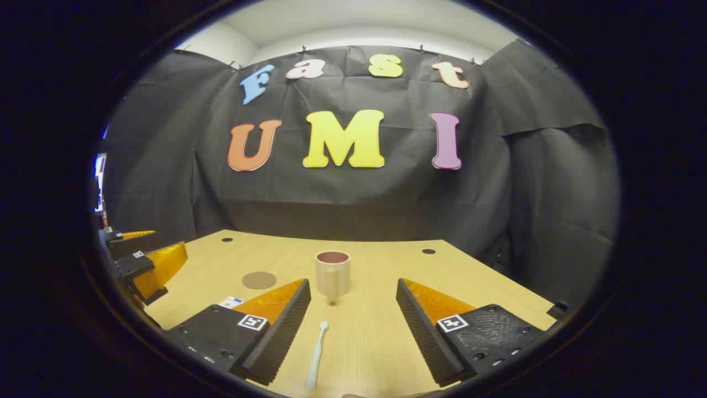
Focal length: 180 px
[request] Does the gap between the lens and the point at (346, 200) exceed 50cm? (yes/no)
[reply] yes
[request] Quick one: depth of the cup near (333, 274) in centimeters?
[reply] 31.1
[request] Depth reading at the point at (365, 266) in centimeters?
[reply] 50.1
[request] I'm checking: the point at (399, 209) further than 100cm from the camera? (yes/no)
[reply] no
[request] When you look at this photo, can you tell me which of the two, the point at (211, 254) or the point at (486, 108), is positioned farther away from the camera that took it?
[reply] point at (486, 108)
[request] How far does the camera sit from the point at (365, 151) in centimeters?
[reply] 70.9
